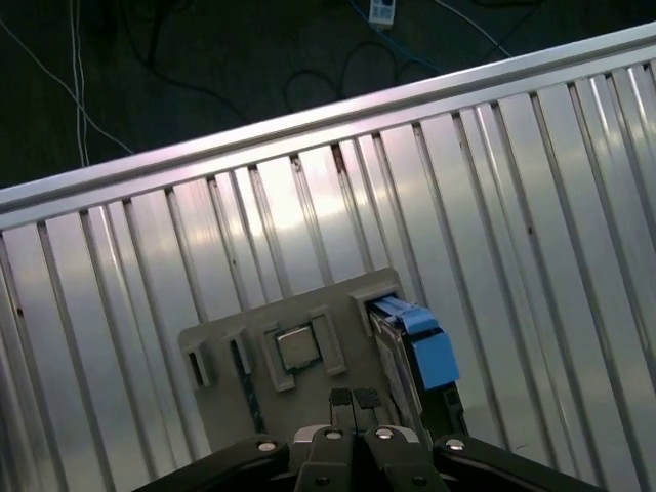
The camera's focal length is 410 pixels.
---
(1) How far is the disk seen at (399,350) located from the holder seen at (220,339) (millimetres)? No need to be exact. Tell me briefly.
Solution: I'd say 186 mm.
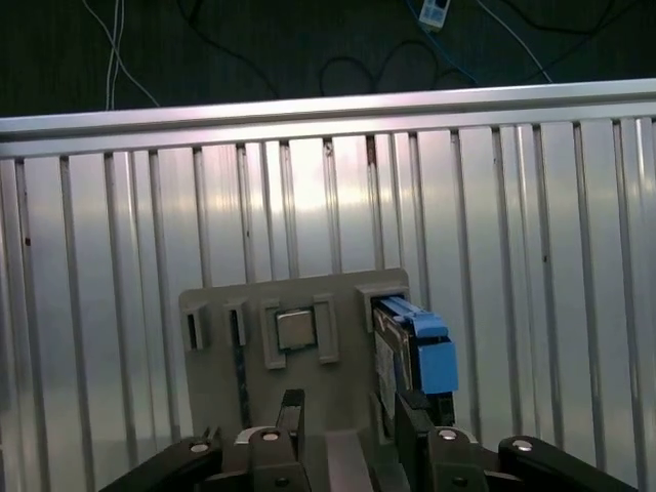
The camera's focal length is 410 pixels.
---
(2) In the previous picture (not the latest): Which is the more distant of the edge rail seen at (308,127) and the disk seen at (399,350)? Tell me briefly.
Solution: The edge rail is further.
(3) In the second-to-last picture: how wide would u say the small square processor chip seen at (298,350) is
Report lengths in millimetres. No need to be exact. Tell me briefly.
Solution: I'd put it at 32 mm.
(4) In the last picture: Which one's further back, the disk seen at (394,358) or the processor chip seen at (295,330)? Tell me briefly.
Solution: The processor chip, I'd say.
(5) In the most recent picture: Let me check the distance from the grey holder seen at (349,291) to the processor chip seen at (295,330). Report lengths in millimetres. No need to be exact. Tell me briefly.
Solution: approx 58 mm
